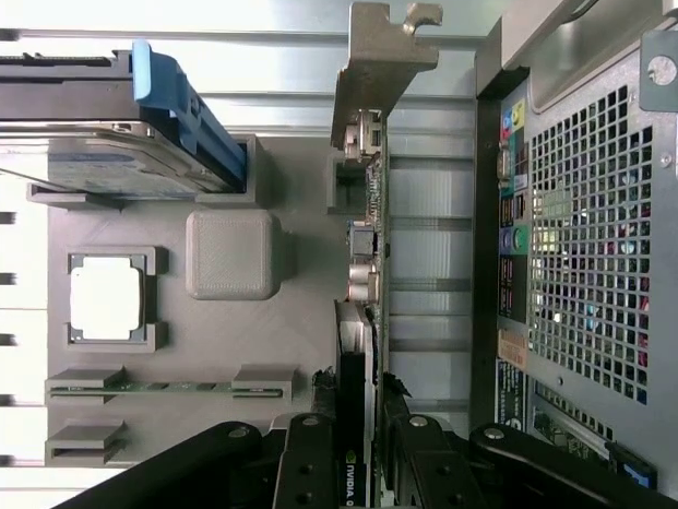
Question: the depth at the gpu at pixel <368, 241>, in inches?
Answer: 5.6in

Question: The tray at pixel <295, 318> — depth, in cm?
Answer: 27.6cm

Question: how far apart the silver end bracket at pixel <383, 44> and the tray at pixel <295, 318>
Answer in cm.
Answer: 19.8cm

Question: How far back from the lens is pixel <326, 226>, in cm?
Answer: 27.7cm

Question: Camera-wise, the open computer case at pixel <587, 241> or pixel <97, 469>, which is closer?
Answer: the open computer case at pixel <587, 241>

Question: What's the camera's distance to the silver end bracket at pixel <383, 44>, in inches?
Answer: 4.2in

